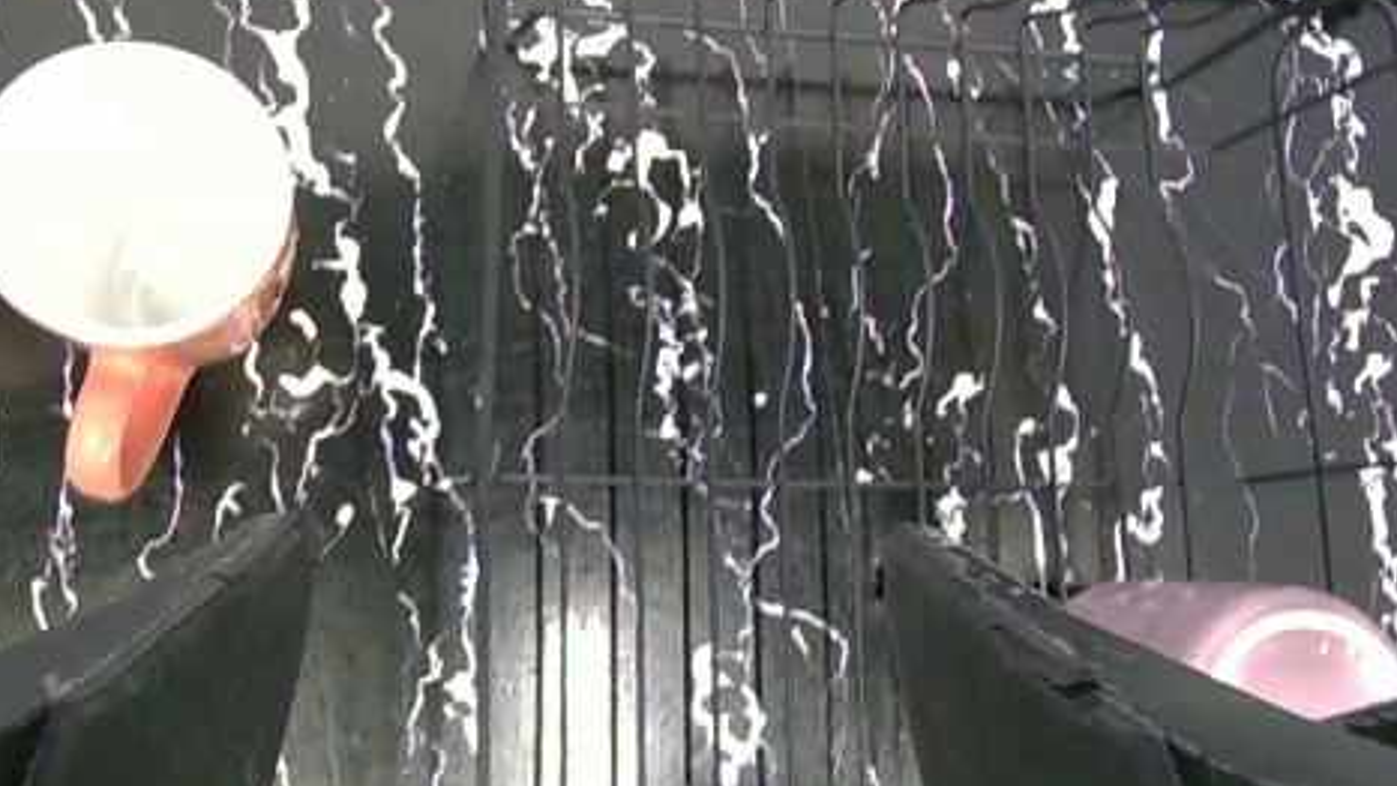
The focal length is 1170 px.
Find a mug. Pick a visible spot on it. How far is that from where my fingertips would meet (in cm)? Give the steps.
Where the fingertips would meet: at (600, 553), depth ≈ 14.9 cm
Mug: at (127, 172), depth ≈ 34.2 cm
Forward = object depth - fingertip depth = 34.2 - 14.9 = 19.3 cm
Right of the fingertips ≈ -14.2 cm
Down from the fingertips ≈ -8.6 cm
Total distance = √(forward² + right² + down²) = √(19.3² + (-14.2)² + (-8.6)²) = 25.5 cm
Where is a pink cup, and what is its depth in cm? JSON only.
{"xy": [1293, 646], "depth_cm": 33.3}
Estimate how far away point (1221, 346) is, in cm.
47.6
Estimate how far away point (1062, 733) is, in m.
0.094
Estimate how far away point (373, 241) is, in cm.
41.7
